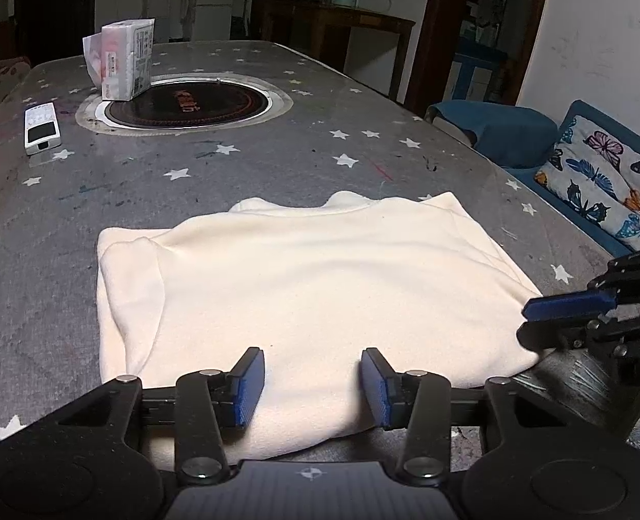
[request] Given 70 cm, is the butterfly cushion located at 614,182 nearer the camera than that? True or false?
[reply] False
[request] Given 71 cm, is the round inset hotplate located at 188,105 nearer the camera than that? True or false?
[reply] True
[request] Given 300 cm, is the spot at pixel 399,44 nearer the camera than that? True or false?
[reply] True
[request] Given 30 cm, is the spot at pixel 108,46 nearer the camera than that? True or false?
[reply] False
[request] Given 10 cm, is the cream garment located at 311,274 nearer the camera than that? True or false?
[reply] False
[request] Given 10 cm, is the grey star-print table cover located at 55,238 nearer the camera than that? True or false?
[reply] False
